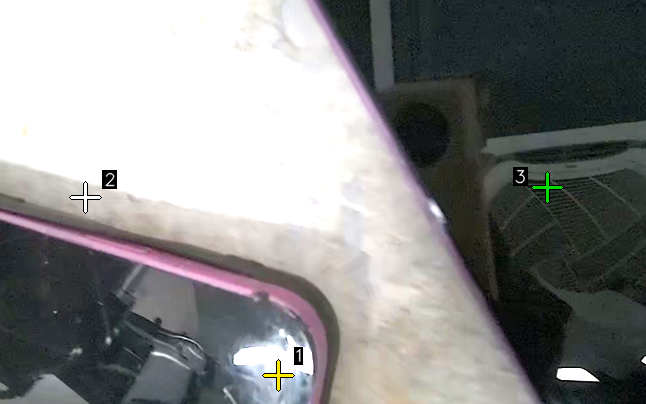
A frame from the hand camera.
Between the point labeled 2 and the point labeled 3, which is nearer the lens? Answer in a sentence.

That's the point labeled 3.

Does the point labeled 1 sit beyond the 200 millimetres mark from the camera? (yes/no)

no

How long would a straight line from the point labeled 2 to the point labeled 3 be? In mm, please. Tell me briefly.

Just about 104 millimetres.

